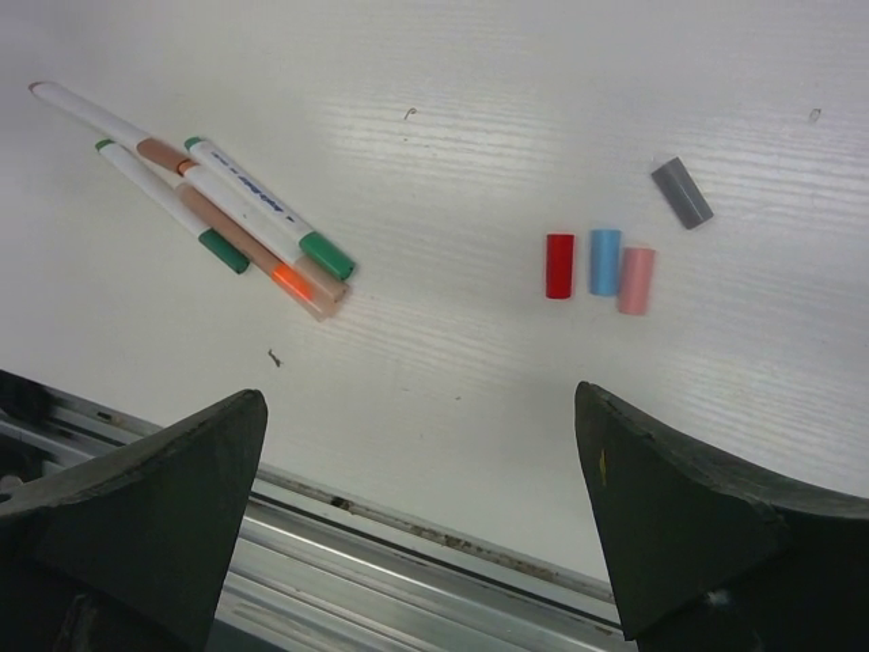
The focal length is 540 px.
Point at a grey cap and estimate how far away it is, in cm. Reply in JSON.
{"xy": [671, 177], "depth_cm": 23.0}
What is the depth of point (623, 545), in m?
0.110
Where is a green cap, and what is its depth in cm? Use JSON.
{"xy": [236, 261], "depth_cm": 30.8}
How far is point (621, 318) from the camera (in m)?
0.255
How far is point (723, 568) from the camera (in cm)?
7.1
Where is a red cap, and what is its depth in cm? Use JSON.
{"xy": [560, 243], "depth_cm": 25.1}
